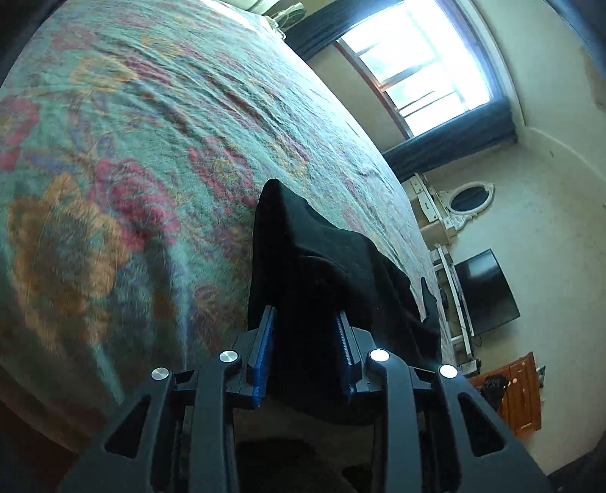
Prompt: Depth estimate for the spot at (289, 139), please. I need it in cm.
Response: About 32 centimeters

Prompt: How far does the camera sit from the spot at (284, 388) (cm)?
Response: About 13 centimeters

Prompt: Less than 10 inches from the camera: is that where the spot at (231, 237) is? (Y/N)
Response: Y

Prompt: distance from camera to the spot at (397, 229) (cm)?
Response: About 75 centimeters

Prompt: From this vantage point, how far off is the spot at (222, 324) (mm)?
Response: About 127 millimeters

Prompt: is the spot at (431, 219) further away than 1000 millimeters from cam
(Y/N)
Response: Y

